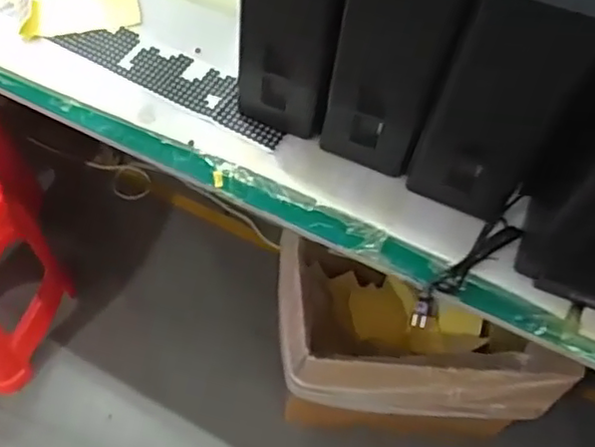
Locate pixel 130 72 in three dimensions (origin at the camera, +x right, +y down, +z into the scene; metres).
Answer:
(-0.294, -0.264, 1.029)

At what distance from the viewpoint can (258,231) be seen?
167.2 cm

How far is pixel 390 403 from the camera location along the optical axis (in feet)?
3.869

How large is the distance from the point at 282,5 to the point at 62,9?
50.5 centimetres

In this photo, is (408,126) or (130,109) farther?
(130,109)

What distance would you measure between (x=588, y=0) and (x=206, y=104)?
560 mm

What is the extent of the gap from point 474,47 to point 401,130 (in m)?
0.172

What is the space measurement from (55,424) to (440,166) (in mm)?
1085

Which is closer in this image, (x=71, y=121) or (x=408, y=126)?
(x=408, y=126)

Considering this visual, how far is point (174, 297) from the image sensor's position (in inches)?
63.03

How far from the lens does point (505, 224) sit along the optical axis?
0.888 m

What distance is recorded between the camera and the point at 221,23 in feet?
3.545

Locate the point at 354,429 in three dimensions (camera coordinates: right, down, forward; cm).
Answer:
(12.2, 47.2, 142.8)

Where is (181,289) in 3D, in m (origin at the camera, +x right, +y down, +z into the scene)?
(-0.321, 0.181, 1.632)

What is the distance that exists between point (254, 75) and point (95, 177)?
102.2 centimetres

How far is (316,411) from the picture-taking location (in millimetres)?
1421

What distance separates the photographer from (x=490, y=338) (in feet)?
4.848

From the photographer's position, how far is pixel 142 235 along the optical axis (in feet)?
5.584

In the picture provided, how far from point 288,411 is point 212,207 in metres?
0.620

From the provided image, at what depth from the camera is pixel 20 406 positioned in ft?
4.579
